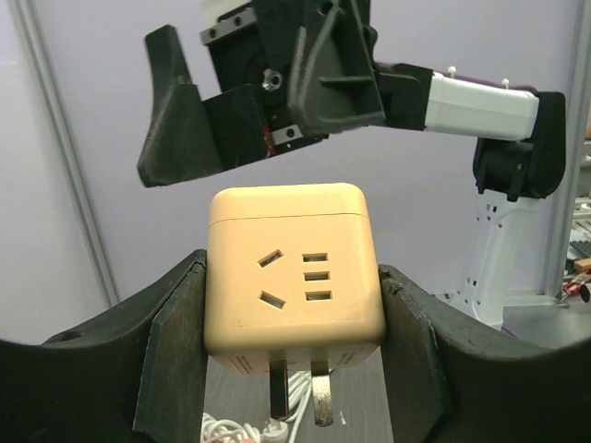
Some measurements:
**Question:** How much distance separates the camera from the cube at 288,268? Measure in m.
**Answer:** 0.126 metres.

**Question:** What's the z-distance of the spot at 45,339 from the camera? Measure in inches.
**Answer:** 31.3 inches.

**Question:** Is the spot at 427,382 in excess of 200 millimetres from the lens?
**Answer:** No.

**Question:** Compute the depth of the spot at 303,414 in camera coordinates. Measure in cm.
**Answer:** 62.8 centimetres.

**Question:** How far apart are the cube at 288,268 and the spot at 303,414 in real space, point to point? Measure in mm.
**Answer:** 581 millimetres.

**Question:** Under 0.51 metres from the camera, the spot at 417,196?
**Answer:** No.

